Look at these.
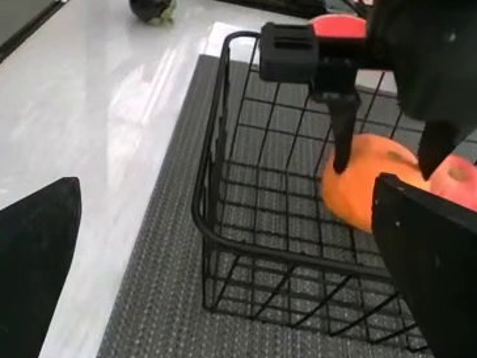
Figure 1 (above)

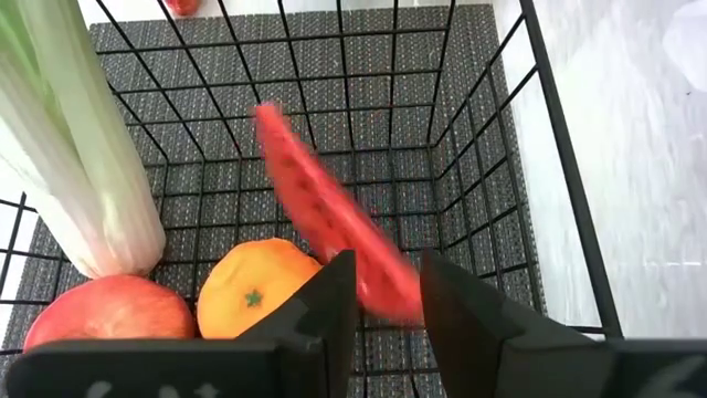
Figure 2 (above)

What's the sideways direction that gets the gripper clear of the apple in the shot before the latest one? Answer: left
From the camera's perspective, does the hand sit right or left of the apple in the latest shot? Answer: right
